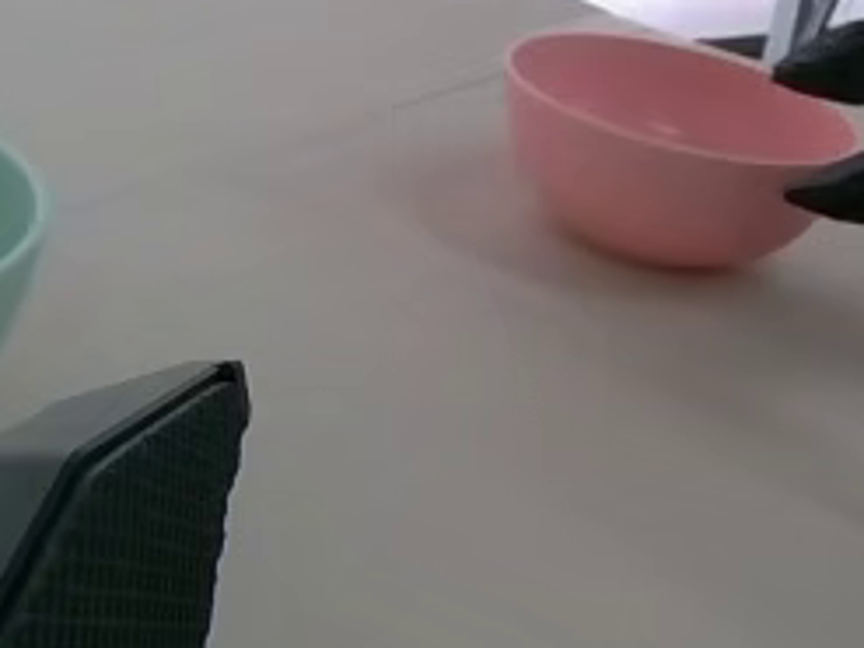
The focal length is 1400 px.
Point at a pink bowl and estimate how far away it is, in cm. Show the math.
Pixel: (662, 152)
Opposite edges: (512, 115), (790, 185)
Span in the image = √((790 − 512)² + (185 − 115)²) = 287 px
Physical span ≈ 9.4 cm
Distance from the camera = focal length × physical span / span in the image = 1400 × 9.4 / 287 = 45.9 cm
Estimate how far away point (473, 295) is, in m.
0.434
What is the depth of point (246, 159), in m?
0.500
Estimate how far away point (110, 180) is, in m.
0.459
